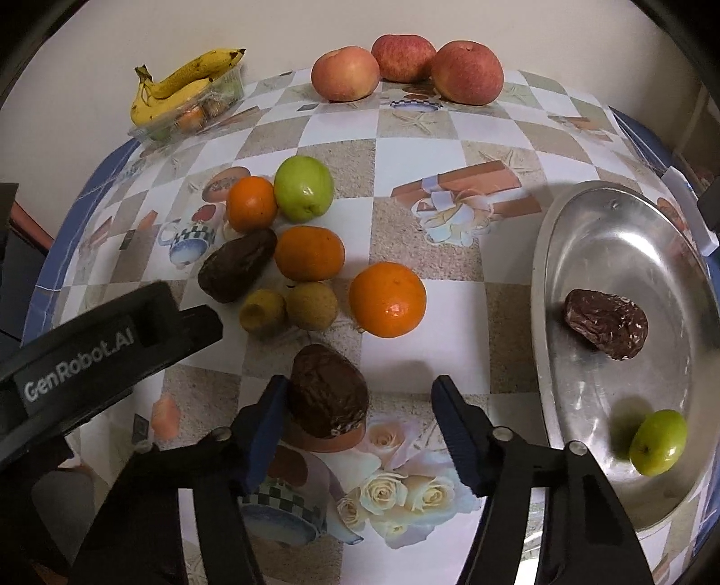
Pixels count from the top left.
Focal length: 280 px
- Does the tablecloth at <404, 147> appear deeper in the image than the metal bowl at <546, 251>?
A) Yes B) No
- A) Yes
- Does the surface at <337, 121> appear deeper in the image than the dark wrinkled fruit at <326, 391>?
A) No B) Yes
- B) Yes
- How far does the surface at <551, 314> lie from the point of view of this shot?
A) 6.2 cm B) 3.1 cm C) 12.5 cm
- C) 12.5 cm
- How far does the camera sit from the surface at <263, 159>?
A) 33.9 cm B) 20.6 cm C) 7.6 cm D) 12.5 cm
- B) 20.6 cm
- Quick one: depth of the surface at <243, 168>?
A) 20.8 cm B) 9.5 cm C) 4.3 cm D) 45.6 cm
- A) 20.8 cm
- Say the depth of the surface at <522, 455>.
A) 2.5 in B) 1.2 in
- A) 2.5 in
